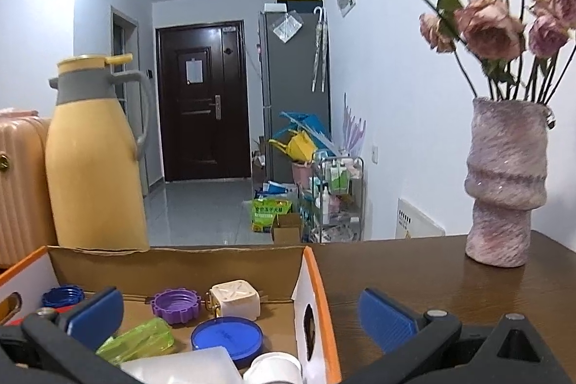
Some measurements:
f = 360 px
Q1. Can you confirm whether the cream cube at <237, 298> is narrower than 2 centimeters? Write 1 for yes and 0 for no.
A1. 0

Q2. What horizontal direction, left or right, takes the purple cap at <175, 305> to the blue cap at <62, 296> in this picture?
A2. left

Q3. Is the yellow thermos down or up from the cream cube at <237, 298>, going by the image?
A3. up

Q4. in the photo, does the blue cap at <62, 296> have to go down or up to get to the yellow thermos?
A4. up

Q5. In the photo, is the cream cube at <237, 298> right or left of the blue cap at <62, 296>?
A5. right

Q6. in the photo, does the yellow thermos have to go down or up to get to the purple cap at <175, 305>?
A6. down

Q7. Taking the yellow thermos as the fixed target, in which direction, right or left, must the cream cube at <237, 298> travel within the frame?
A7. left

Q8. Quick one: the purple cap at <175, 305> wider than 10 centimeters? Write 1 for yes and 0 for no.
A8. 0

